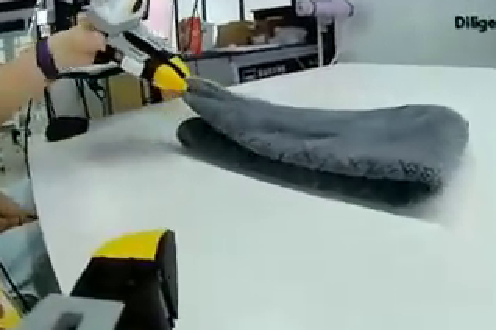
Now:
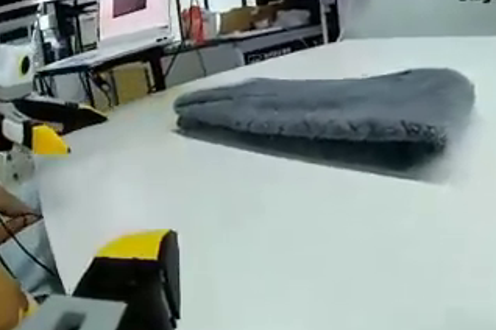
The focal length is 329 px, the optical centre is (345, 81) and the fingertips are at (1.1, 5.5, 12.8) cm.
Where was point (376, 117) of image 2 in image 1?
[375, 155]
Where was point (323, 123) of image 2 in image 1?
[323, 156]
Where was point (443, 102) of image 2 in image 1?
[439, 141]
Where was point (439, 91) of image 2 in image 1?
[435, 127]
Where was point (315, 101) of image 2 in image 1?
[314, 131]
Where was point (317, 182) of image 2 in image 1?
[315, 212]
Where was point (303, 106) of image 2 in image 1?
[301, 135]
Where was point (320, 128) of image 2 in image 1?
[320, 161]
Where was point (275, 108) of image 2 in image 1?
[273, 134]
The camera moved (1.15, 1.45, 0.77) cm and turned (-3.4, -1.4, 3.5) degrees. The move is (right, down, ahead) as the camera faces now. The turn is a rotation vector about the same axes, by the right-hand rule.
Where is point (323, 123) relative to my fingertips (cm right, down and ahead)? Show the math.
Match in image 1: (323, 156)
Lens distortion: small
Corrected for the turn = (323, 156) rotated by (3.4, 1.4, -3.5) degrees = (335, 137)
Shift in y = 137 - 123 = 14 px
Pixels from centre = 137 - 81 = 56 px
Depth = (focal length * move down - pixels from centre * move ahead) / shift = (329 * 1.45 - 56 * 0.77) / 14 = (477.05 - 43.12) / 14 = 433.93 / 14 = 31.0 cm
Right of the camera = (x - centre x) * depth / focal length = (323 - 345) * 31.0 / 329 = -2.1 cm
Down from the camera = (y - centre y) * depth / focal length = (123 - 81) * 31.0 / 329 = 4.0 cm
Offset = (right, down, depth) - fingertips = (-2.1, 4.0, 31.0) - (1.1, 5.5, 12.8) = (-3.2, -1.5, 18.2) cm
Would the fingertips close on that exact spot? no
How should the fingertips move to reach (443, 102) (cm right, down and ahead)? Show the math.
Match in image 1: (439, 141)
Lens distortion: too large to triangulate
Depth by eye ~ 31.2 cm
Right of the camera ~ 9.6 cm
Down from the camera ~ 2.1 cm
Offset = (right, down, depth) - fingertips = (9.6, 2.1, 31.2) - (1.1, 5.5, 12.8) = (8.5, -3.4, 18.4) cm
Would the fingertips close on that exact spot? no
